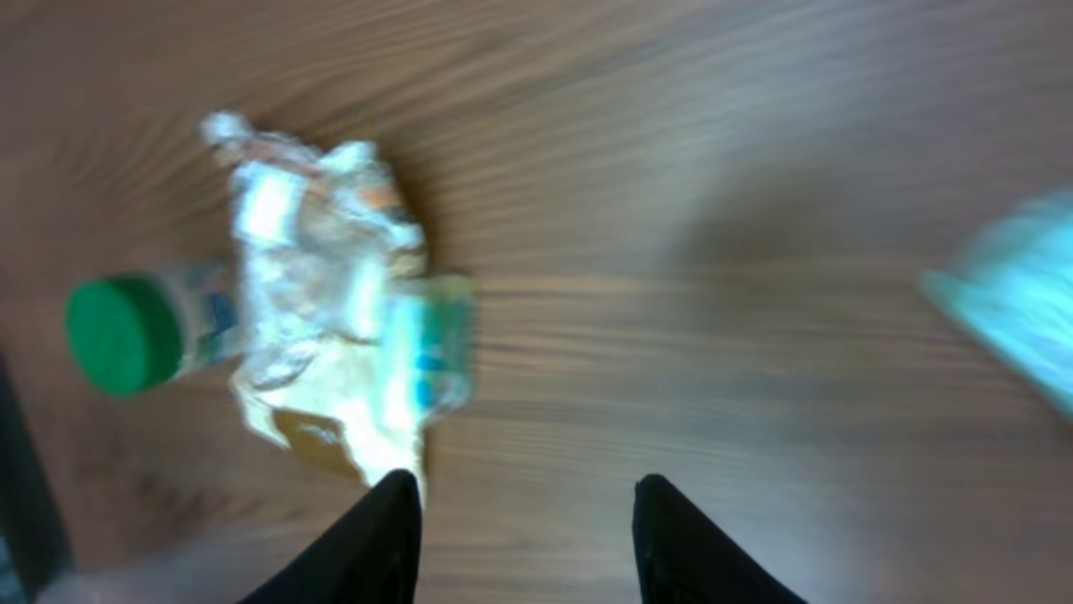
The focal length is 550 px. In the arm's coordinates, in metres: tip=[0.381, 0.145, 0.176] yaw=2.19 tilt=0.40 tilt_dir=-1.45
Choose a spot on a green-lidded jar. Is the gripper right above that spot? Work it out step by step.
Green-lidded jar: pixel (151, 319)
Where the gripper would land: (665, 287)
Offset right in the image: about -0.260 m
Offset up in the image: about -0.024 m
Image right, in the arm's axes = (cos(yaw), sin(yaw)) = (cos(2.19), sin(2.19)) = (-0.580, 0.814)
Image up, in the arm's axes = (-sin(yaw), cos(yaw)) = (-0.814, -0.580)
Move = offset right * image right + offset up * image up = -0.260 * (-0.580, 0.814) + (-0.024) * (-0.814, -0.580) = (0.170, -0.198) m
Goal = tip + move = (0.381, 0.145) + (0.170, -0.198) = (0.551, -0.053) m
Distance to move = sqrt(0.170^2 + (-0.198)^2) = 0.261 m
Lined up (within 0.02 m)? 0.261 >= 0.02, so no
